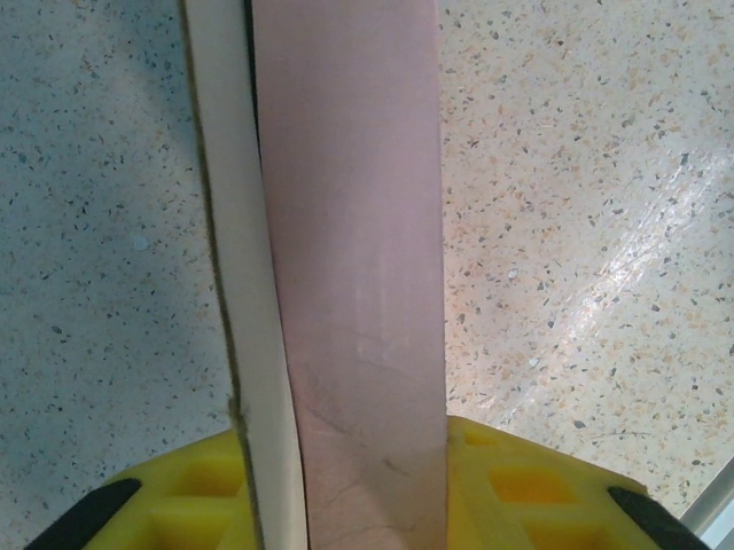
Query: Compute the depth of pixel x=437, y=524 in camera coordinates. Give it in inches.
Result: From where the picture was taken, pixel x=437, y=524 is about 3.0 inches away.
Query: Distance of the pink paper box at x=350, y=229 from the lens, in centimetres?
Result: The pink paper box at x=350, y=229 sits 6.6 centimetres from the camera.
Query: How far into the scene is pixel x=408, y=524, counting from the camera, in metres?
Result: Looking through the camera, pixel x=408, y=524 is about 0.075 metres away.
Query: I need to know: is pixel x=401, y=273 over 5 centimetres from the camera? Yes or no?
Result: Yes
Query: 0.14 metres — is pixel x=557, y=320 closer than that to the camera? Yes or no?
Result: No
